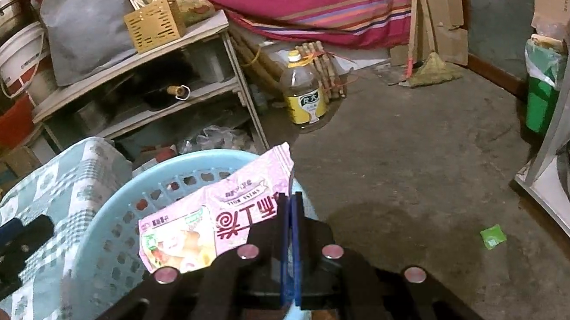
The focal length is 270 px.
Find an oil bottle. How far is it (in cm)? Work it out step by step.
Position in the image: (302, 91)
Edges: (290, 51), (312, 124)
Size in pixels = sqrt((312 - 290)**2 + (124 - 51)**2) = 76 px
Actual size ~ 30.8 cm
Distance = focal length * actual size / size in pixels = 270 * 30.8 / 76 = 109.4 cm
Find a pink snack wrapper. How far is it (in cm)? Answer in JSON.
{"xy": [185, 235], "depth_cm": 13.6}
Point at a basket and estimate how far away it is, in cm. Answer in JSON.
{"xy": [154, 25], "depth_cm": 64.6}
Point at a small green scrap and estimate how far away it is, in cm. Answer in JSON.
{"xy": [492, 235], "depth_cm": 54.5}
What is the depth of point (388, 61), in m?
1.430
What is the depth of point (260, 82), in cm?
109.7
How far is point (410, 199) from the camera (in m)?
0.738
